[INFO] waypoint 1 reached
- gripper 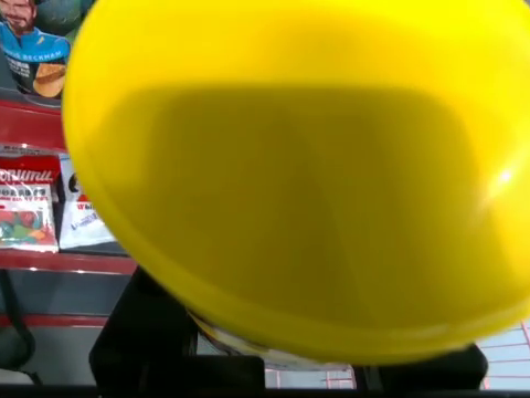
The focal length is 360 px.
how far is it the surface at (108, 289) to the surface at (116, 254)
39.2 cm
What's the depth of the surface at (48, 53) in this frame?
23.4 cm
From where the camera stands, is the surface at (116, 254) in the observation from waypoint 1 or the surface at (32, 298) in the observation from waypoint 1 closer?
The surface at (116, 254) in the observation from waypoint 1
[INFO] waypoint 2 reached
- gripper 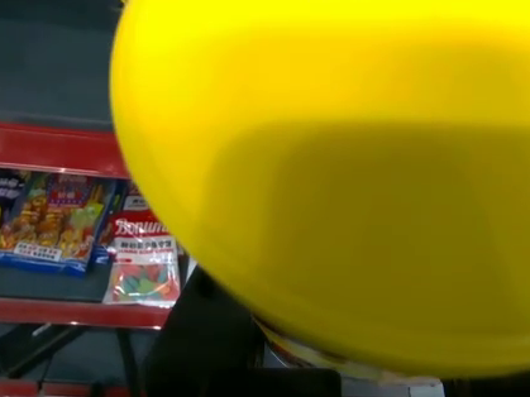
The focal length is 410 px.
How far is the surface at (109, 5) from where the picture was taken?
49.0 cm
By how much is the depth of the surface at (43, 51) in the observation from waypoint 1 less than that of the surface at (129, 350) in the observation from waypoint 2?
82.3 cm
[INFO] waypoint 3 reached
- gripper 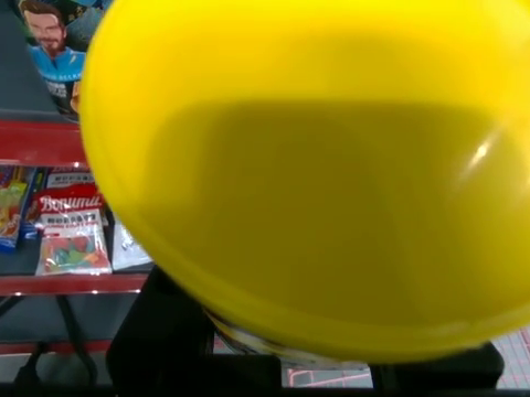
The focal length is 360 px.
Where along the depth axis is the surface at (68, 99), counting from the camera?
28.0 cm
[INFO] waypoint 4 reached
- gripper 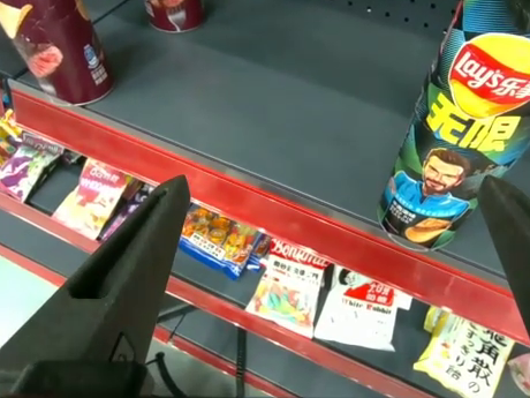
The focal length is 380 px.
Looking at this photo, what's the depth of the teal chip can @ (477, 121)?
17.3 cm
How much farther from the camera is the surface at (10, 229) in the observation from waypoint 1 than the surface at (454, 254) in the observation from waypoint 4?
31.3 cm
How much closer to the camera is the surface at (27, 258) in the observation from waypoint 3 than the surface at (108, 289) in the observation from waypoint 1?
34.9 cm
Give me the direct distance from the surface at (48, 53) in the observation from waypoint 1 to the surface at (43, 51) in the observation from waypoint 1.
0.4 cm
